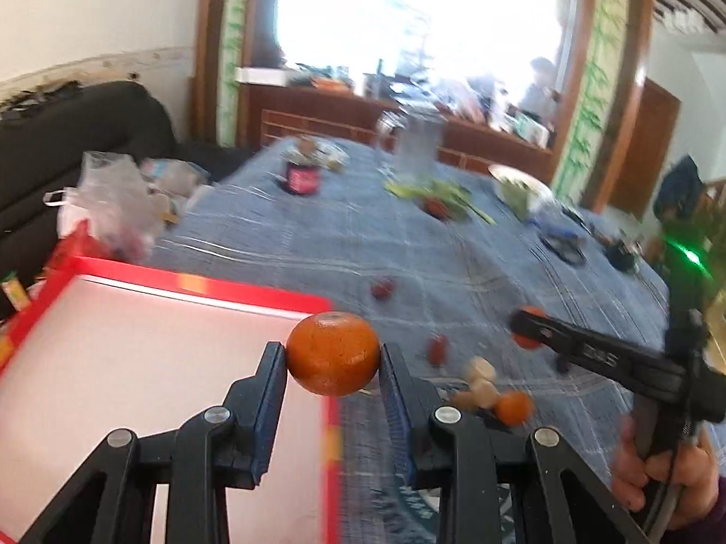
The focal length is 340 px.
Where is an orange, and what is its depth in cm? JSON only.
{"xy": [334, 347], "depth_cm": 11.0}
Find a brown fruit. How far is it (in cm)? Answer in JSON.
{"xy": [437, 349], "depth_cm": 28.3}
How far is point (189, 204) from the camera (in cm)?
93.1
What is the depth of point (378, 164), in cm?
68.6
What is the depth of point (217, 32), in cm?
118.6
